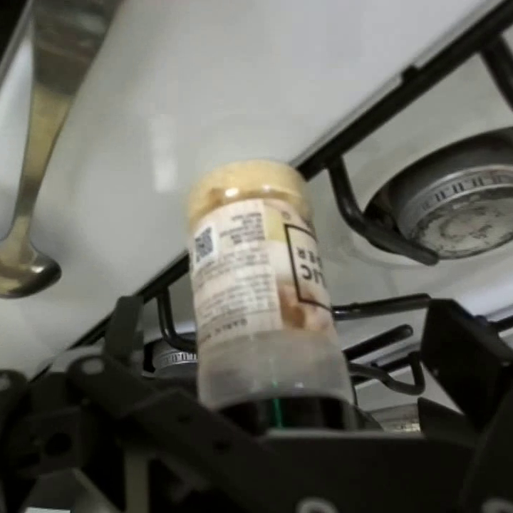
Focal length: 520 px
How wide is the spice bottle, so I know how far to open the claw?
I'd put it at 42 millimeters.

How far off is the spice bottle from whoever took this picture?
146 millimeters or so.

